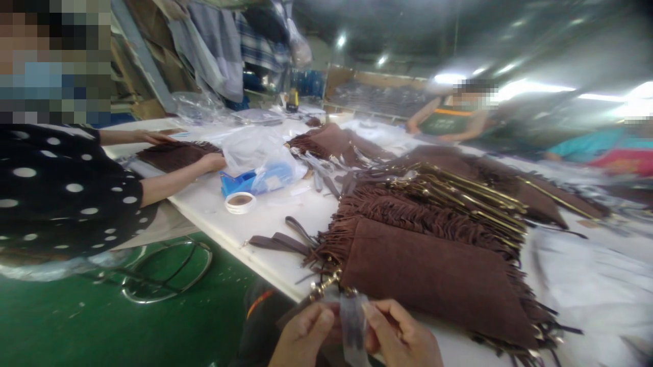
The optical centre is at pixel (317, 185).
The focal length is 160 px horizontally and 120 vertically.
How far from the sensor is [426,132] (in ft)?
4.91

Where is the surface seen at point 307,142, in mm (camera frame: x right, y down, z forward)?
(-43, -242, 669)

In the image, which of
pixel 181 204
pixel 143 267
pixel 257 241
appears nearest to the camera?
pixel 257 241

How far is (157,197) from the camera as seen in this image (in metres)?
0.39

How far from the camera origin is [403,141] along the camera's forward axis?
1.17m

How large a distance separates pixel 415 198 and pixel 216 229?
549mm

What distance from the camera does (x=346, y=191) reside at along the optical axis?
0.53m

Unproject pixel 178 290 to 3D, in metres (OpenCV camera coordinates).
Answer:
(-0.719, 0.723, 0.822)

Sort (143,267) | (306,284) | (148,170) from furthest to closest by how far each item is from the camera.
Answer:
1. (143,267)
2. (148,170)
3. (306,284)

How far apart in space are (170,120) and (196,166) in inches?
30.93

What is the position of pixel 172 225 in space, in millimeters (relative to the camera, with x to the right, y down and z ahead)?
(-495, 182, 545)

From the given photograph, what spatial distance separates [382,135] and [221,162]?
92.9 centimetres

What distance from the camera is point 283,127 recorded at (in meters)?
1.18

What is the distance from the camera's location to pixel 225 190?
46.5 cm

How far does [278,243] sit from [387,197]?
0.31 m

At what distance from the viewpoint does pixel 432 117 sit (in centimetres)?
145.4

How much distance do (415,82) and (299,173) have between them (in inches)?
115.88

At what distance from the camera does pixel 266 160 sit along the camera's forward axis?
44.2 centimetres

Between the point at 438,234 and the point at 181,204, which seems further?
the point at 181,204

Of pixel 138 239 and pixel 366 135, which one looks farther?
pixel 366 135

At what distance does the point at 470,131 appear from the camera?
141.2cm

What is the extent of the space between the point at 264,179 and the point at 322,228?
0.807ft

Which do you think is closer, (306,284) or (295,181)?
(306,284)
